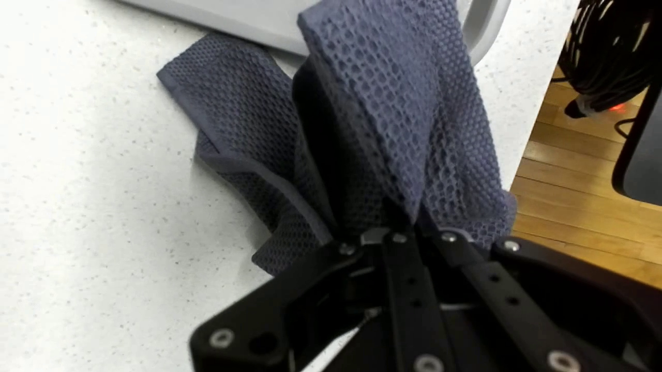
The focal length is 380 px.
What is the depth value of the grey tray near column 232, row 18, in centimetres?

about 25 cm

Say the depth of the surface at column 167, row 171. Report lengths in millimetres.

about 296 mm

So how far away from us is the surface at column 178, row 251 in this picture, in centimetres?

about 31 cm

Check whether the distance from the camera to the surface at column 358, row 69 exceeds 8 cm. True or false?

true

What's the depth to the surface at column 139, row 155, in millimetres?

about 293 mm

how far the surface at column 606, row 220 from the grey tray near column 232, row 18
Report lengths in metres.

about 1.40 m

